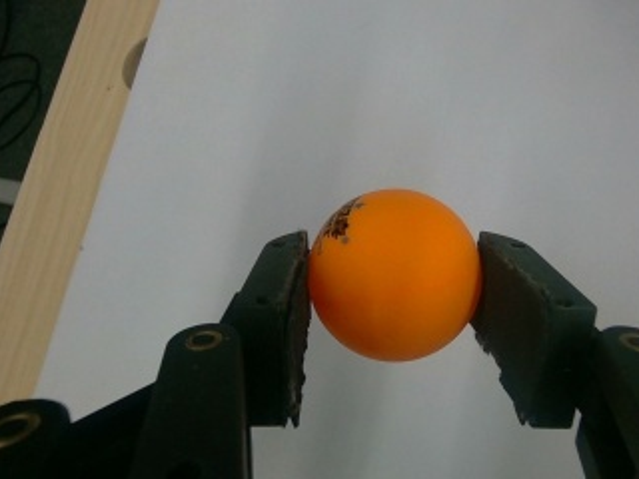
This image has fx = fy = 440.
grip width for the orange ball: 3.4 centimeters.
